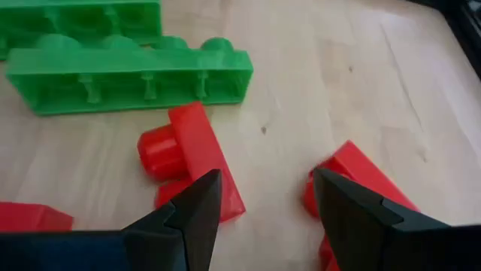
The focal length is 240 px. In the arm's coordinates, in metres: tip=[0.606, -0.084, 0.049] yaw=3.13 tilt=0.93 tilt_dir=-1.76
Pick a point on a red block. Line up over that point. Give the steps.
Red block: at (181, 153)
Spot straight below the gripper: (243, 202)
Offset right in the picture: about -0.038 m
Offset up in the picture: about 0.015 m
Picture right, in the arm's axes = (cos(yaw), sin(yaw)) = (cos(3.13), sin(3.13)) = (-1.000, 0.012)
Picture up, in the arm's axes = (-sin(yaw), cos(yaw)) = (-0.012, -1.000)
Move = offset right * picture right + offset up * picture up = -0.038 * (-1.000, 0.012) + 0.015 * (-0.012, -1.000) = (0.038, -0.015) m
New position = tip + move = (0.606, -0.084) + (0.038, -0.015) = (0.644, -0.099) m
Length of the move = sqrt(0.038^2 + (-0.015)^2) = 0.041 m
Lined up before moving (within 0.02 m)? 0.041 >= 0.02, so no
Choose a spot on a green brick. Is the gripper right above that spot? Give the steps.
Green brick: at (71, 78)
Spot straight below the gripper: (243, 202)
Offset right in the picture: about -0.100 m
Offset up in the picture: about 0.049 m
Picture right, in the arm's axes = (cos(yaw), sin(yaw)) = (cos(3.13), sin(3.13)) = (-1.000, 0.012)
Picture up, in the arm's axes = (-sin(yaw), cos(yaw)) = (-0.012, -1.000)
Move = offset right * picture right + offset up * picture up = -0.100 * (-1.000, 0.012) + 0.049 * (-0.012, -1.000) = (0.099, -0.050) m
New position = tip + move = (0.606, -0.084) + (0.099, -0.050) = (0.705, -0.134) m
Length of the move = sqrt(0.099^2 + (-0.050)^2) = 0.111 m
Lined up (within 0.02 m)? 0.111 >= 0.02, so no
